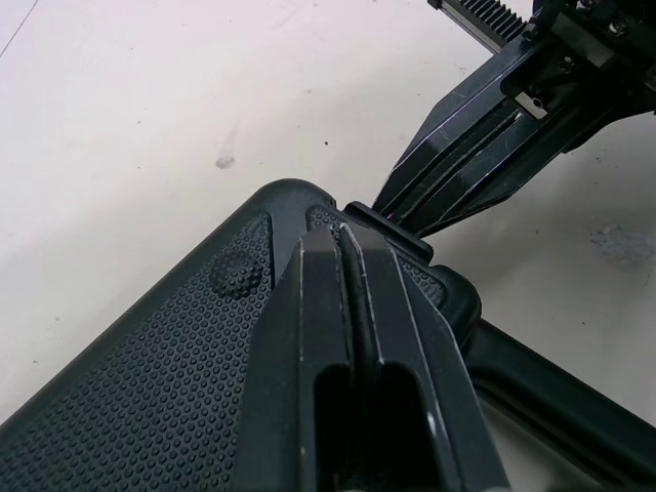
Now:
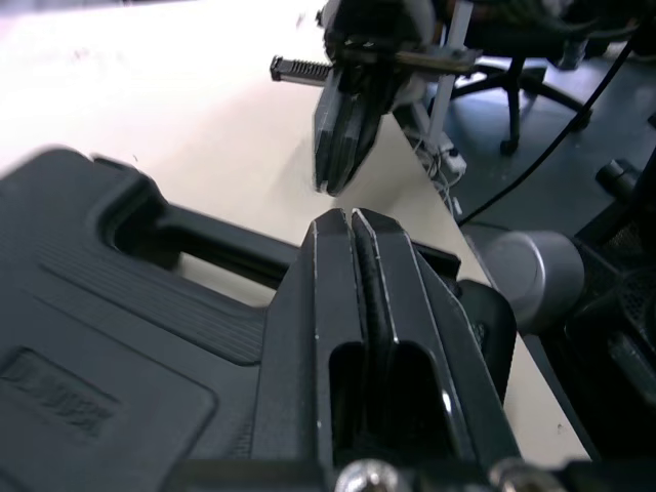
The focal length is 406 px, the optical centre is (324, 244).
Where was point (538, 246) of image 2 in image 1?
out of view
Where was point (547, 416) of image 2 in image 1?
out of view
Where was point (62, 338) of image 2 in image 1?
out of view
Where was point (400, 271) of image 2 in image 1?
on the gripper
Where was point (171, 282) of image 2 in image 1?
moved
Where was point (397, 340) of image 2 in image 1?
on the gripper
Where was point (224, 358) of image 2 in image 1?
moved
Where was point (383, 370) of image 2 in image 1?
on the gripper
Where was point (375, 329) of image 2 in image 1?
on the gripper
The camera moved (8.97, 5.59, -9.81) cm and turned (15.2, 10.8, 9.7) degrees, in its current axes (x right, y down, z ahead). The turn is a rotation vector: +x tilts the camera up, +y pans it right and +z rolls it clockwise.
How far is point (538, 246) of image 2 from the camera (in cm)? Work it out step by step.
Match in image 1: out of view, so can't triangulate
Depth ~ 34.6 cm
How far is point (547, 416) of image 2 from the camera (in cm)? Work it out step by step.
Match in image 1: out of view, so can't triangulate
Depth ~ 16.4 cm
